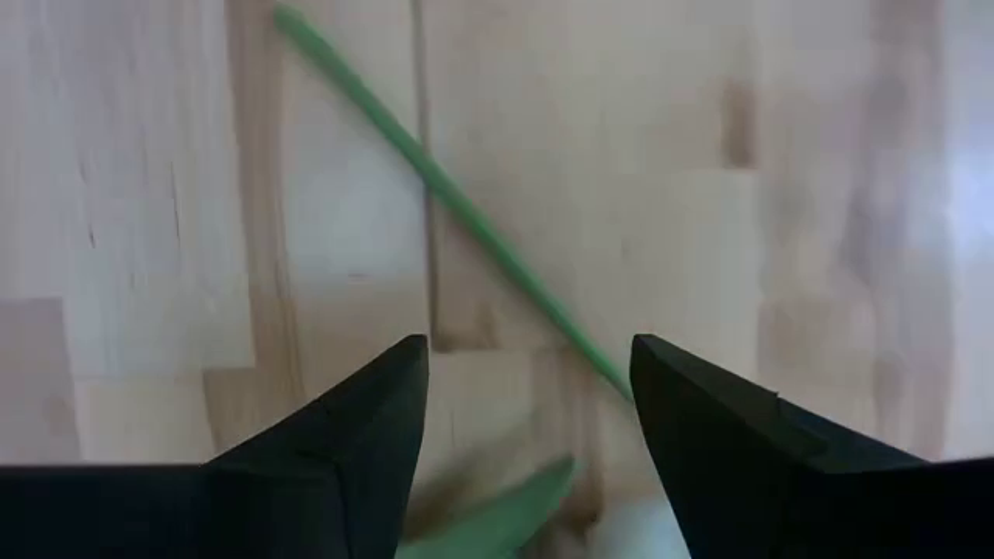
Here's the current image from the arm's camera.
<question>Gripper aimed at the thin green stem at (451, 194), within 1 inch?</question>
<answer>no</answer>
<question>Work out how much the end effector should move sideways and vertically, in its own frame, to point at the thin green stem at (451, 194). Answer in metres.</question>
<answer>left: 0.021 / up: 0.030</answer>
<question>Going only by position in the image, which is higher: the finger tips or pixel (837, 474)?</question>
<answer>the finger tips</answer>
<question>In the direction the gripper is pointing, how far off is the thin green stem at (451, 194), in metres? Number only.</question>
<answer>0.029</answer>
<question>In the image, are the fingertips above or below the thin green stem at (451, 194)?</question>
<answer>below</answer>
